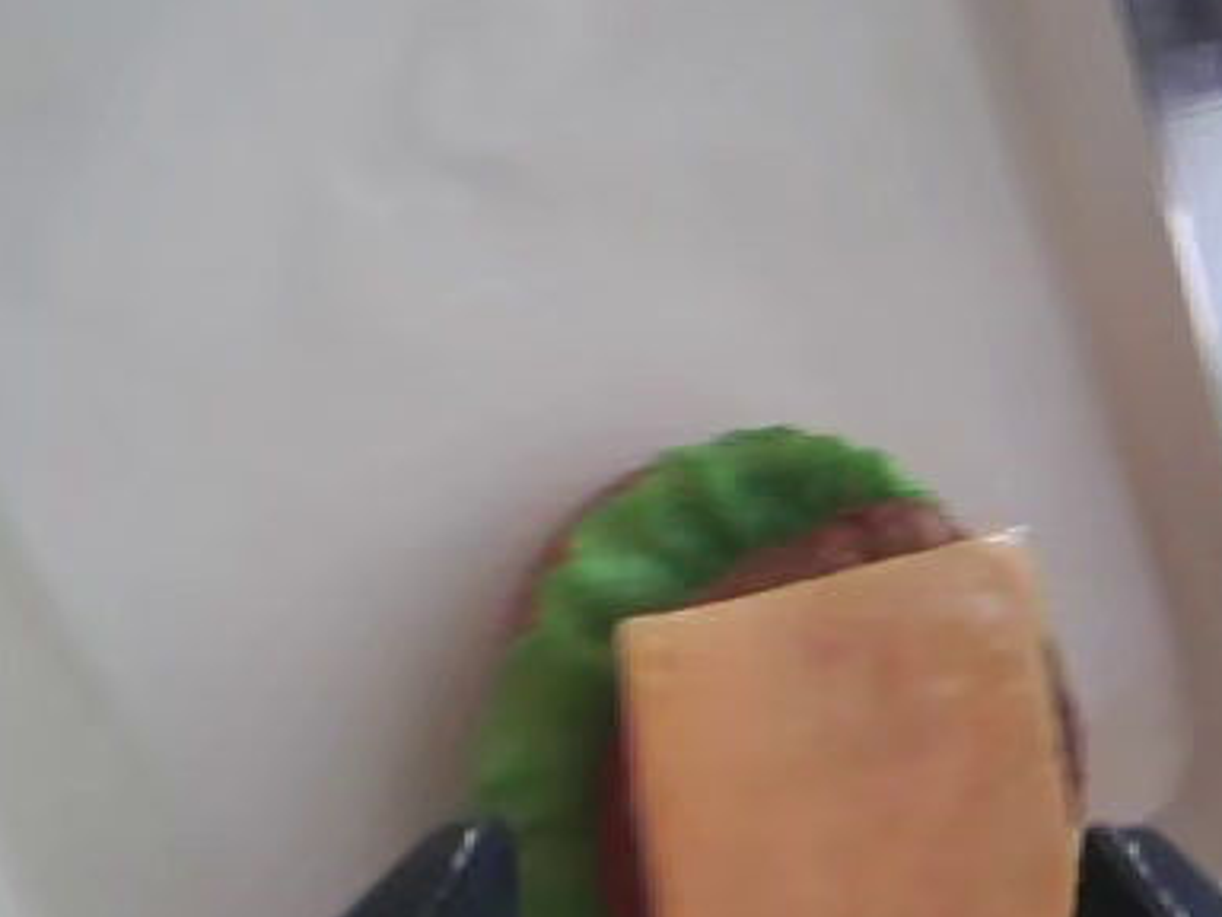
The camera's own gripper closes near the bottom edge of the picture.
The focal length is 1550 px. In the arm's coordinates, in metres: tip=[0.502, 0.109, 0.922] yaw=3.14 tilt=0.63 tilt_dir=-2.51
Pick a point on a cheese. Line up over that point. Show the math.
Cheese: pixel (851, 826)
Spot straight below the gripper: (316, 695)
Gap right in the picture: about 0.056 m
Gap up in the picture: about -0.016 m
Picture right, in the arm's axes = (cos(yaw), sin(yaw)) = (cos(3.14), sin(3.14)) = (-1.000, 0.002)
Picture up, in the arm's axes = (-sin(yaw), cos(yaw)) = (-0.002, -1.000)
Move = gap right * picture right + gap up * picture up = 0.056 * (-1.000, 0.002) + (-0.016) * (-0.002, -1.000) = (-0.056, 0.016) m
Target = tip + move = (0.502, 0.109) + (-0.056, 0.016) = (0.446, 0.125) m
Length of the move = sqrt((-0.056)^2 + 0.016^2) = 0.058 m
Already lined up (within 0.02 m)? 0.058 >= 0.02, so no
